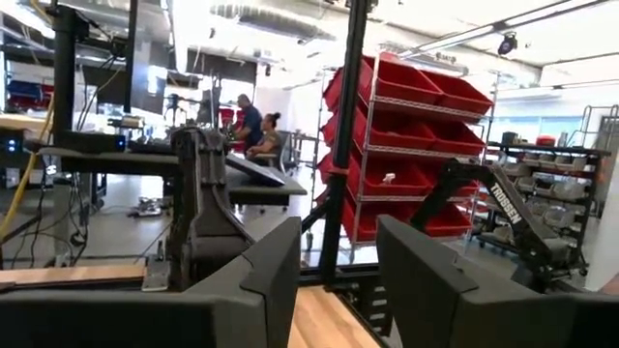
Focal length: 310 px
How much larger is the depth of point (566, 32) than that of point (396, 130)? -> 1.84 m
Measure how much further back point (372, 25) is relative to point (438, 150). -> 1.94 m
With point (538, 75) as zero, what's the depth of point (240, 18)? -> -1.03 m
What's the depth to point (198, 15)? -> 4.07 m
